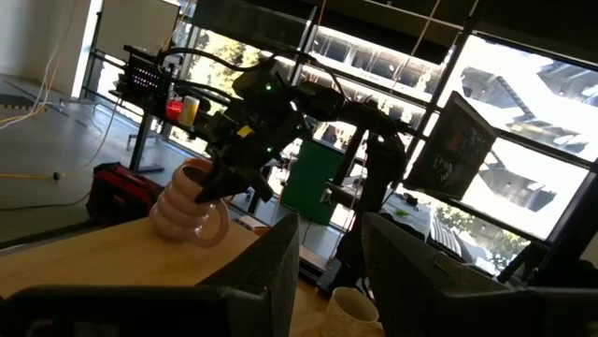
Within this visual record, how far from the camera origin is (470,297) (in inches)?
1.95

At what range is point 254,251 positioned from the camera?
0.074m

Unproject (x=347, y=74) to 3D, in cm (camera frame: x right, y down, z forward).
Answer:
(54.0, -116.2, 359.8)

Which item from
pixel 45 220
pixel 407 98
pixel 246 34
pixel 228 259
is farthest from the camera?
pixel 246 34

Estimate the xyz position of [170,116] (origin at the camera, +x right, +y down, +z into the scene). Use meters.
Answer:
(-1.114, -0.471, 2.556)

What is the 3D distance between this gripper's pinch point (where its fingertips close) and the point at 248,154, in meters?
0.367

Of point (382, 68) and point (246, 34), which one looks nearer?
point (382, 68)

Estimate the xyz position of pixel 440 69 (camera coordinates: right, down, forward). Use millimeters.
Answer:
(1528, -1125, 3308)

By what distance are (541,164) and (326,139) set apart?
2.299 m

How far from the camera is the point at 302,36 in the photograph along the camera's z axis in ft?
11.945

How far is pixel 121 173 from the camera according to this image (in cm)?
220.6

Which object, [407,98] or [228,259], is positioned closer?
[228,259]

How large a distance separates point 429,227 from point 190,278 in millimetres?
1174

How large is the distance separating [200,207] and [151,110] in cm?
237.2

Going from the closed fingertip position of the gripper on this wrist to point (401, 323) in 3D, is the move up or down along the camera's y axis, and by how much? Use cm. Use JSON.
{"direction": "down", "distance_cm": 1.8}

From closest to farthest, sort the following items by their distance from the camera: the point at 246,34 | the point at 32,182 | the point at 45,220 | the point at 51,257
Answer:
the point at 51,257
the point at 45,220
the point at 32,182
the point at 246,34

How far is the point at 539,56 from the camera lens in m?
3.031

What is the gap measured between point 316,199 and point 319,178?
255 millimetres

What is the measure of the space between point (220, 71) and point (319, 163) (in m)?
1.882

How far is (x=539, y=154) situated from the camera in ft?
10.337

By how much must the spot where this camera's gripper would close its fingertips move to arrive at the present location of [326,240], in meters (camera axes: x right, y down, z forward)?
(0.255, 0.707, 3.128)

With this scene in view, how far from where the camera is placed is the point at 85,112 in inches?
175.40

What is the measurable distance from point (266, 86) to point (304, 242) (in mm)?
2679

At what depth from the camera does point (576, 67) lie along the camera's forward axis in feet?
9.698

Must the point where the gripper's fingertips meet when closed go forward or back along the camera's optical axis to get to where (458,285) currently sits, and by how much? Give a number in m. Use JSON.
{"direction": "back", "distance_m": 0.052}

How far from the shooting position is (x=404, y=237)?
8.4 centimetres

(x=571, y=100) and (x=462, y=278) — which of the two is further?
(x=571, y=100)
